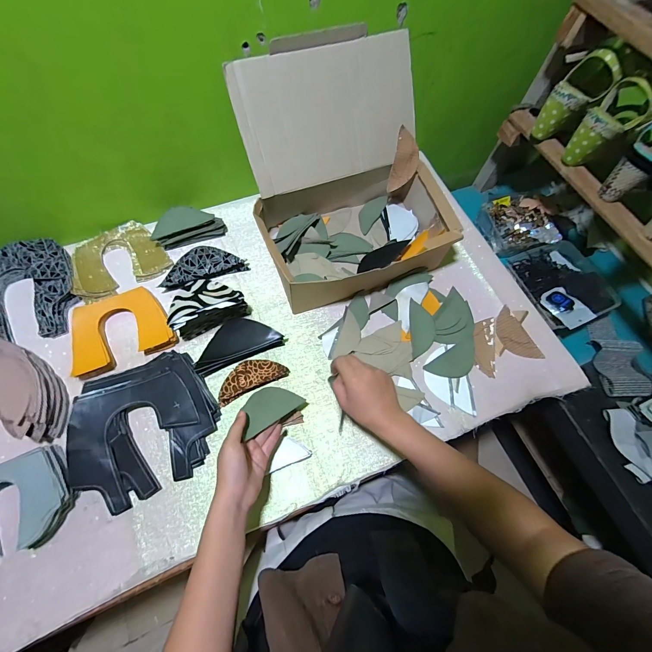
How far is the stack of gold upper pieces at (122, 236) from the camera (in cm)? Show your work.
Edge pixels: (73, 290), (166, 252)
Actual span ≈ 19.2 cm
Apparent span = √((166 - 73)² + (290 - 252)²) = 100 px
Focal length ≈ 310 px
Depth = focal length × actual span / apparent span = 310 × 19.2 / 100 = 59.5 cm
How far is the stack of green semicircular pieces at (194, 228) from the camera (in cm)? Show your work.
Edge pixels: (151, 239), (223, 220)
Actual span ≈ 14.7 cm
Apparent span = √((223 - 151)² + (239 - 220)²) = 74 px
Depth = focal length × actual span / apparent span = 310 × 14.7 / 74 = 61.6 cm
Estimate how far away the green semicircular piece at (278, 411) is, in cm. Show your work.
Edge pixels: (242, 437), (306, 400)
Actual span ≈ 11.0 cm
Apparent span = √((306 - 242)² + (437 - 400)²) = 74 px
Depth = focal length × actual span / apparent span = 310 × 11.0 / 74 = 46.1 cm
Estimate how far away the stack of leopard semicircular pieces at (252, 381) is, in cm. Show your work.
Edge pixels: (218, 401), (287, 368)
Actual span ≈ 13.0 cm
Apparent span = √((287 - 218)² + (401 - 368)²) = 76 px
Depth = focal length × actual span / apparent span = 310 × 13.0 / 76 = 53.0 cm
